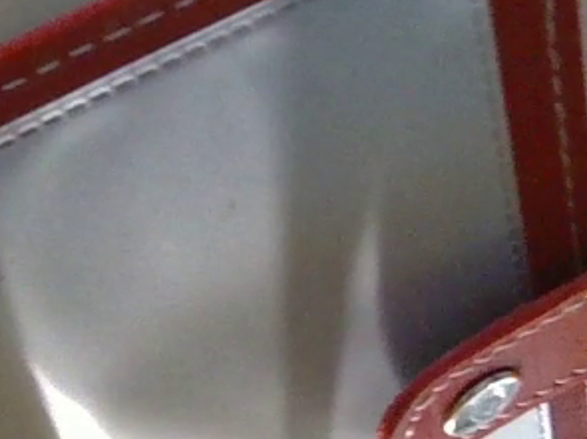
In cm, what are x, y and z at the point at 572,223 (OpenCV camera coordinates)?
(3.2, 0.1, 9.7)

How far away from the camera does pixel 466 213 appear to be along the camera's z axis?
3.61 inches

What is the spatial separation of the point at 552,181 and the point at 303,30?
1.45 inches

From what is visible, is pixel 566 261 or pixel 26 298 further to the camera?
pixel 566 261

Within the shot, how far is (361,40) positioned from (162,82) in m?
0.020

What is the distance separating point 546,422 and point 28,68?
0.081m

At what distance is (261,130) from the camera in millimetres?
77

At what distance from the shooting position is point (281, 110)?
77 mm

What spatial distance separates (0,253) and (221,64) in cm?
2.7

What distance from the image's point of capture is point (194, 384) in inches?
3.34

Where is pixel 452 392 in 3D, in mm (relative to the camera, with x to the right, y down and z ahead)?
(18, 19, 90)

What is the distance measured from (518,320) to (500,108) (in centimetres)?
2.3

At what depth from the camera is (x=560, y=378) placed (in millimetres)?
99

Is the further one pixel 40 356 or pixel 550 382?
pixel 550 382

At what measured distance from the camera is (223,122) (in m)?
0.075

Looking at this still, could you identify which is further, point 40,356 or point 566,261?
point 566,261

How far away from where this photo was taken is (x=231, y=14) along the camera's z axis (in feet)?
0.234

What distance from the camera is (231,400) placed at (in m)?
0.088

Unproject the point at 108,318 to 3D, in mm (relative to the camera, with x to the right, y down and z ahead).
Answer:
(-19, 10, 78)

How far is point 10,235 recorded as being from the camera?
0.070 meters
